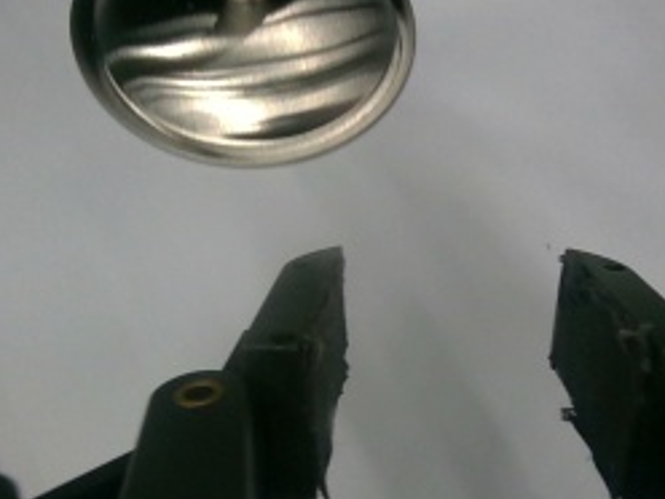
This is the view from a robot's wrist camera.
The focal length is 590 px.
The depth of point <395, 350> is 220 mm.
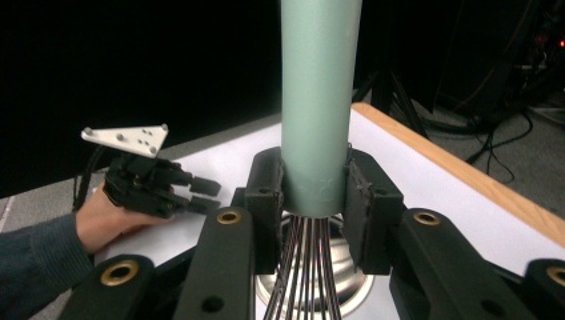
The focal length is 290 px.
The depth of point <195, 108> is 1253 mm.
